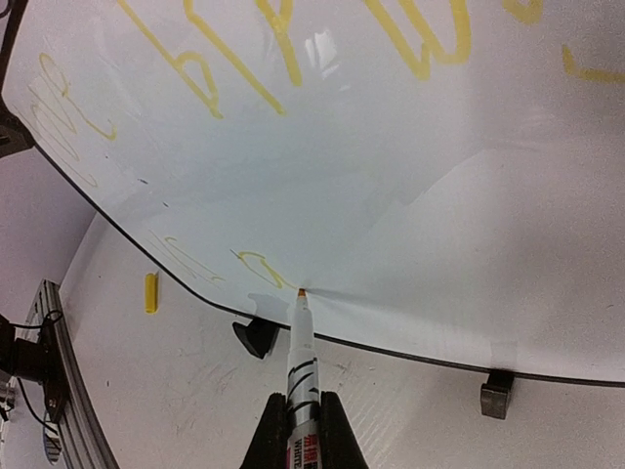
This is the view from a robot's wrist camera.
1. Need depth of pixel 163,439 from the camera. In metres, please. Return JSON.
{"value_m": 0.25}
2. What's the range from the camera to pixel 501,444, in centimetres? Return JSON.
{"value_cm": 13}
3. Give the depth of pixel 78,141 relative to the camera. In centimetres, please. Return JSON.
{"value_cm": 12}
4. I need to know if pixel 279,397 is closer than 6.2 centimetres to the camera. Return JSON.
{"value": false}
